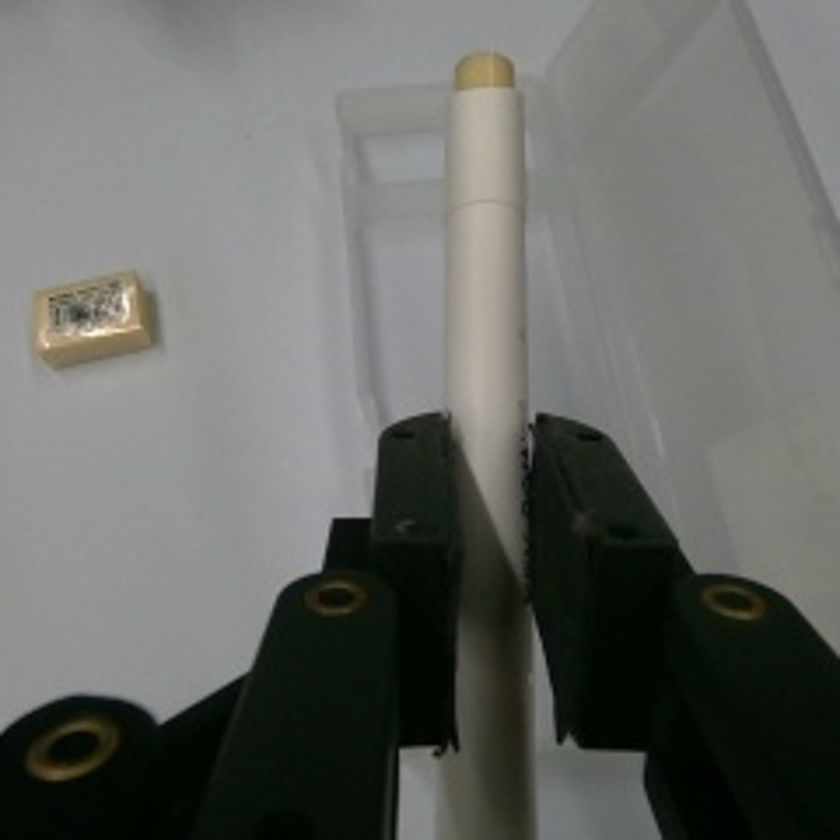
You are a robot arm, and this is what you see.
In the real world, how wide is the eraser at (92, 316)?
roughly 3.4 centimeters
